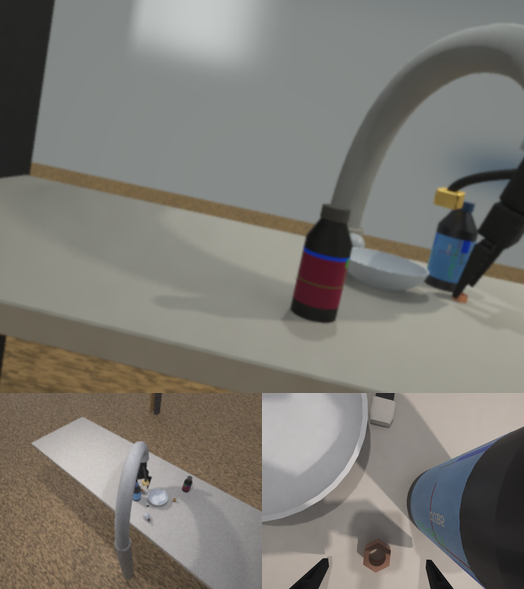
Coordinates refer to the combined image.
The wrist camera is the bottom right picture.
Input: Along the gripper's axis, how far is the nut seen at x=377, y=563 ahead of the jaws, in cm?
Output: About 0.7 cm.
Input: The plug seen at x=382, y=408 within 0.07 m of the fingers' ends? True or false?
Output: False
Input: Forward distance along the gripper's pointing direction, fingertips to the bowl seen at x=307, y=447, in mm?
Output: Around 29 mm forward.
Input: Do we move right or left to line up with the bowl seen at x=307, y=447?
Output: Left, I think.
